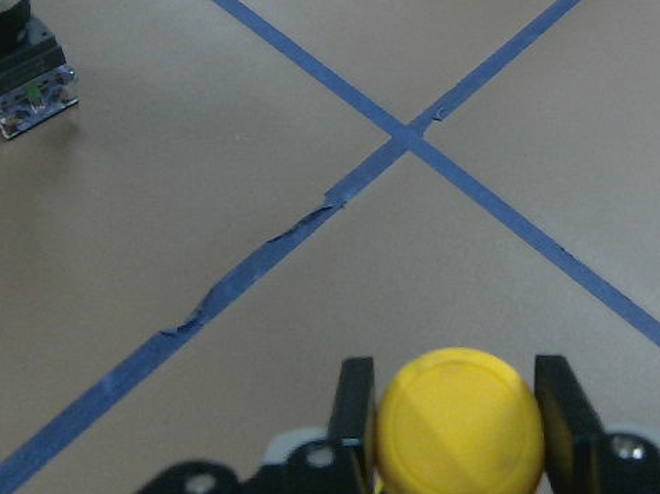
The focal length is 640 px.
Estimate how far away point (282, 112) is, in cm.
29.7
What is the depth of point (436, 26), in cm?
35.2
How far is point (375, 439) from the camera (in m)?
0.126
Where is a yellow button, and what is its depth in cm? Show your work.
Position in the image: (460, 417)
Endpoints: (377, 422), (540, 422)
Size in the image = 540 − 377 = 163 px
Physical size ≈ 3.2 cm
Distance = focal length × physical size / size in the image = 640 × 3.2 / 163 = 12.6 cm
